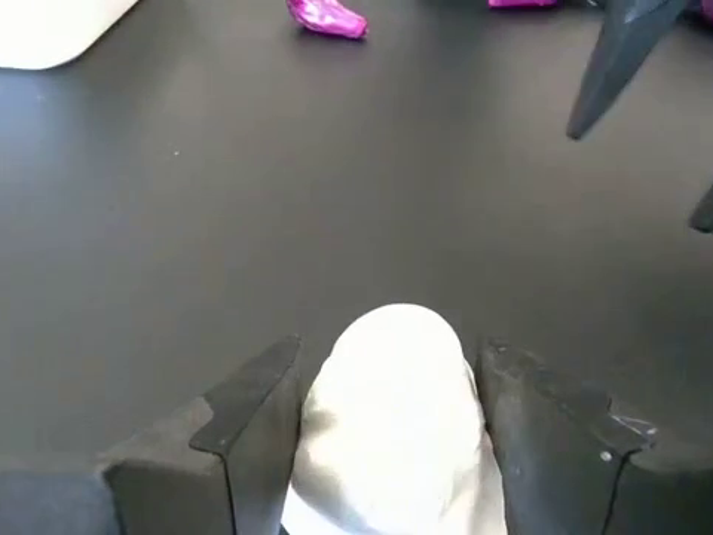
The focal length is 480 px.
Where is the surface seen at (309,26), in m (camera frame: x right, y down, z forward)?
(-0.028, -0.141, 0.281)

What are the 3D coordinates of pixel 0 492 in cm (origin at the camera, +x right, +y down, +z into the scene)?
(-2.6, 1.7, 3.5)

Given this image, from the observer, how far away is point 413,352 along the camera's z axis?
0.100m

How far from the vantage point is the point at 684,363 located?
148 millimetres

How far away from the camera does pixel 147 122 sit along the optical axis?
0.722 ft

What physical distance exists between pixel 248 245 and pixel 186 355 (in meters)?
0.047

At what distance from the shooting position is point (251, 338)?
148 mm

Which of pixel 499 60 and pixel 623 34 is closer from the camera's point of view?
pixel 623 34

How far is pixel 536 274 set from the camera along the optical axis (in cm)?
16.9

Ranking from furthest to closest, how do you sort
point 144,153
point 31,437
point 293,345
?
1. point 144,153
2. point 31,437
3. point 293,345

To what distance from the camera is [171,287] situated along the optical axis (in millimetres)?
160

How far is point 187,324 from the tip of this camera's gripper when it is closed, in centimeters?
7.4

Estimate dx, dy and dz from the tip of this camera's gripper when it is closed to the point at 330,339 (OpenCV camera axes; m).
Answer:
(-0.016, 0.002, 0.039)

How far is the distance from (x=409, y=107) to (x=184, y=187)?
0.371 feet

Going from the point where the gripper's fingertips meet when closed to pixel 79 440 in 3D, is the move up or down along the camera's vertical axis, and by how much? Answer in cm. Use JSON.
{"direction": "down", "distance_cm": 2.6}

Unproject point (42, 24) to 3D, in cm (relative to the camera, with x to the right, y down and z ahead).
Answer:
(-16.9, -13.1, 25.4)

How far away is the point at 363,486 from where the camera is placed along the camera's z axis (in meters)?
0.088

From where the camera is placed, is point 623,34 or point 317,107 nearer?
point 623,34

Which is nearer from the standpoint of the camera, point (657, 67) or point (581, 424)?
point (581, 424)

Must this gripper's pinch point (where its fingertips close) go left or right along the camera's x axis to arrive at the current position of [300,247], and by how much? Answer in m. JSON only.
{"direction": "left", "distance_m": 0.028}

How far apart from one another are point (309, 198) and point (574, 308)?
10.4 centimetres

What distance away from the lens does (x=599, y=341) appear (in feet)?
0.498

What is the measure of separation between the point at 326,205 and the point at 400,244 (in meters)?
0.034

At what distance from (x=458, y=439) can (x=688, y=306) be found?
4.58 inches

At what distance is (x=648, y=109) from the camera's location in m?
0.244

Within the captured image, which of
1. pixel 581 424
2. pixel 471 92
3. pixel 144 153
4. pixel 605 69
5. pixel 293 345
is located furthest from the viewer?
pixel 471 92

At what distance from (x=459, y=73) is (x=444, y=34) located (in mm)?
46
